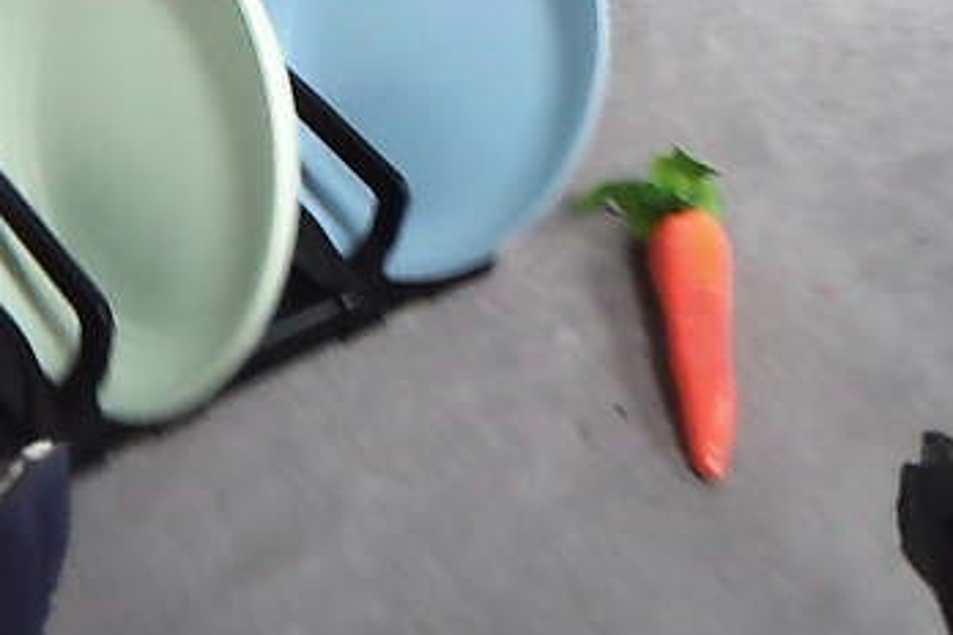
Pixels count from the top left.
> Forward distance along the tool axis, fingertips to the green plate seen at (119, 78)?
~14.0 in
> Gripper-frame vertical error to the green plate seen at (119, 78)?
down: 1.7 in
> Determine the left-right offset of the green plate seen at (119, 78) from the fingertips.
left: 5.7 in
